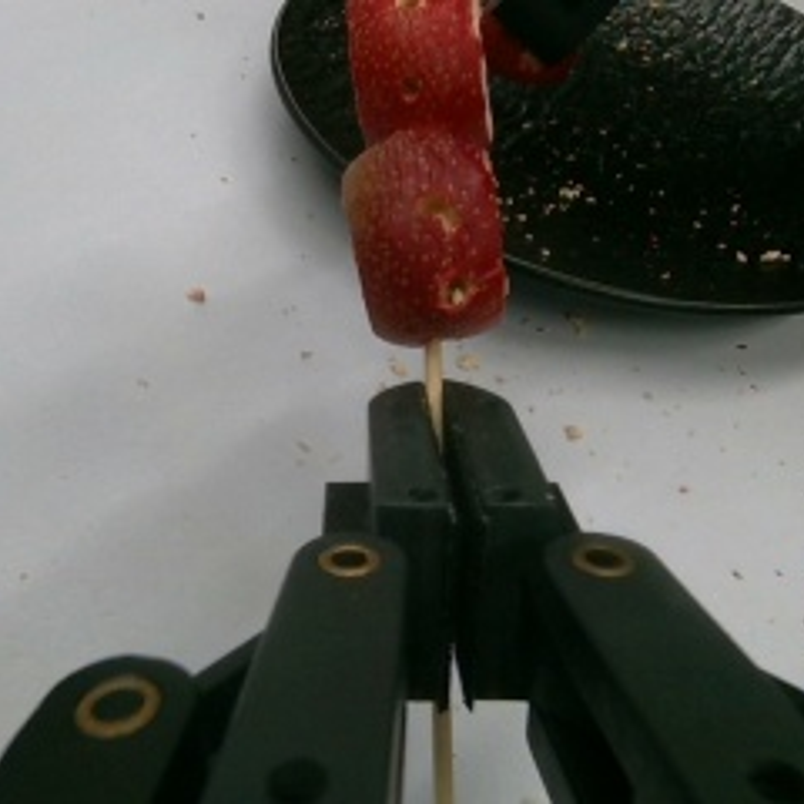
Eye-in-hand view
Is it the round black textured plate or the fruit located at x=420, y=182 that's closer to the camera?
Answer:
the fruit
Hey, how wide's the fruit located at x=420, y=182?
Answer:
approximately 0.018m
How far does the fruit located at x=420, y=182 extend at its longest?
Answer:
approximately 0.026m
